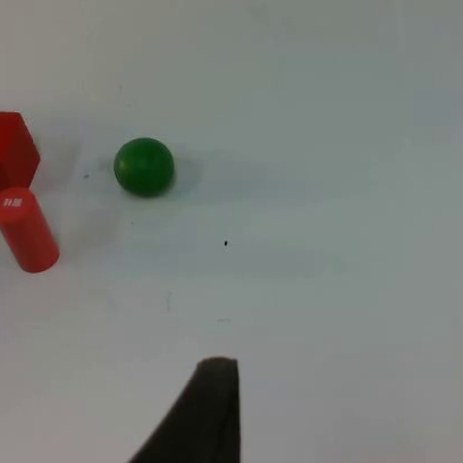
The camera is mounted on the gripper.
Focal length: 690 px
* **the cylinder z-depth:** 44.3 cm.
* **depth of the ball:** 49.7 cm.
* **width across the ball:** 4.3 cm.
